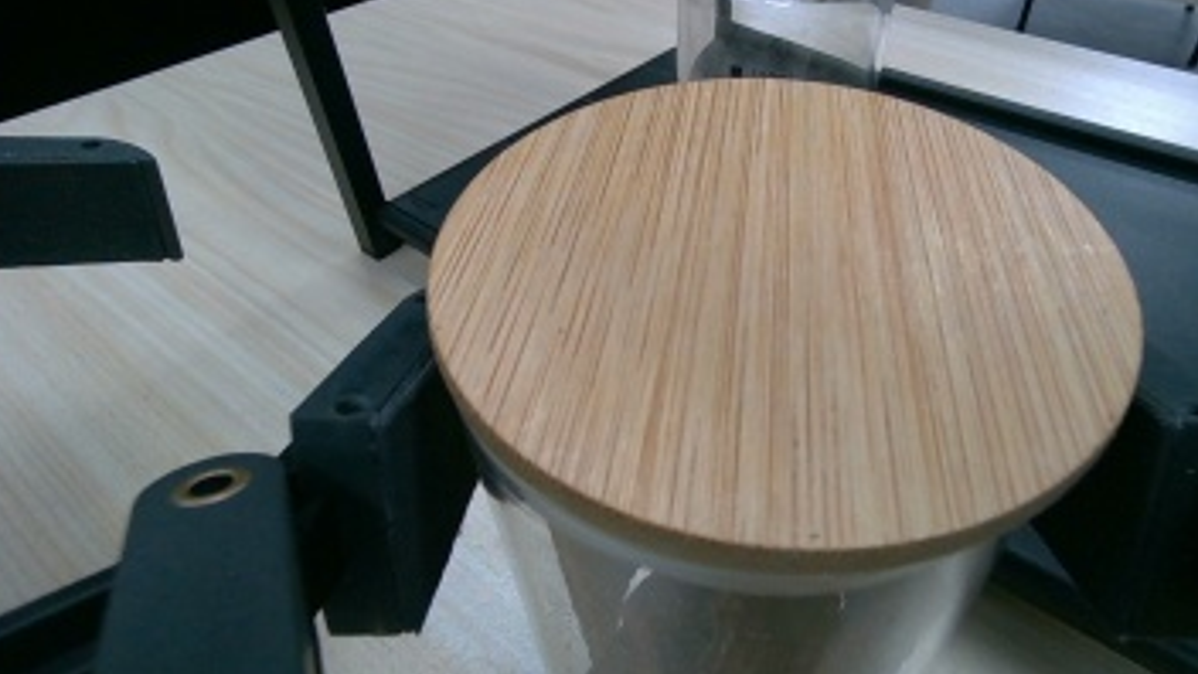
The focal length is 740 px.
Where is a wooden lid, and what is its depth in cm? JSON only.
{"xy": [787, 314], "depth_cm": 5.7}
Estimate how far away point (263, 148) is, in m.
0.307
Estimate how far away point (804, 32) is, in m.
0.184
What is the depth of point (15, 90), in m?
0.748
